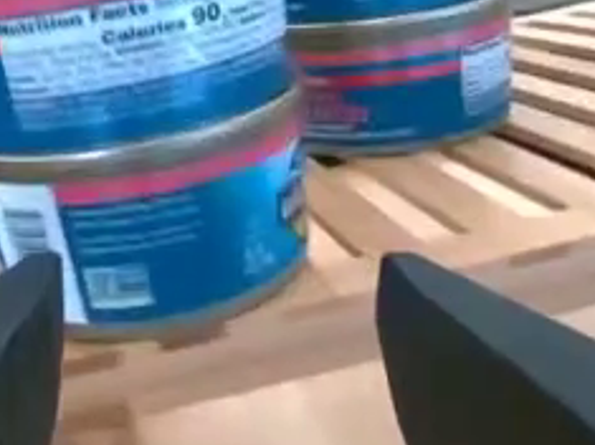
Question: What depth does the camera see the spot at pixel (213,347) at? Report lengths in centimeters. Answer in JSON.
Answer: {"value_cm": 20.1}

Question: The spot at pixel (181,284) to the spot at pixel (213,347), how far? Report lengths in centimeters. Answer in JSON.
Answer: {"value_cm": 1.9}

Question: Give an estimate of the distance between the spot at pixel (74,241) and the spot at pixel (236,142). Report lengths in centimeters. Answer in JSON.
Answer: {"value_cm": 4.4}

Question: Quick one: depth of the spot at pixel (79,410)? Report lengths in centimeters. Answer in JSON.
Answer: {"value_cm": 19.6}

Question: How far is it from the spot at pixel (115,241) over to the spot at pixel (79,410)? Report lengths in centimeters. Answer in JSON.
Answer: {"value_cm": 4.4}

